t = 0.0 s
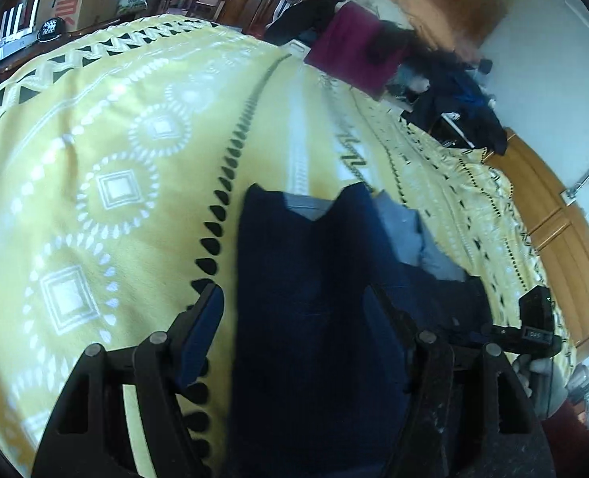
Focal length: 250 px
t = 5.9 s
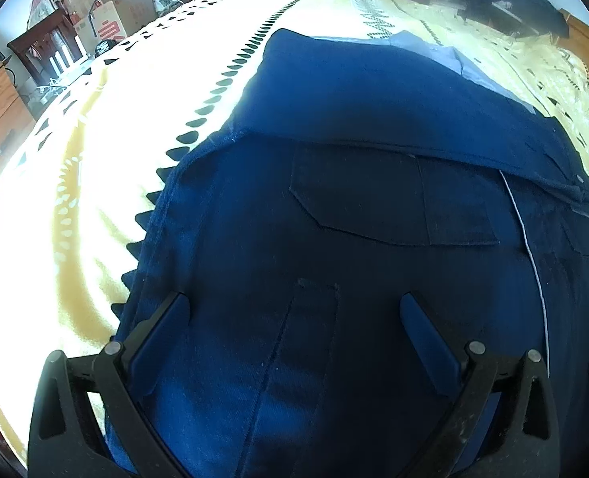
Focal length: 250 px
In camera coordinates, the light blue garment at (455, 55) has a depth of 22.7 cm.
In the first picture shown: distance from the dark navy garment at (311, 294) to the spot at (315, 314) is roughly 1.7 cm
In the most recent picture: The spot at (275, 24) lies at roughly 28.3 cm from the camera.
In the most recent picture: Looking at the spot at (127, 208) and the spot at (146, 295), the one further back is the spot at (127, 208).
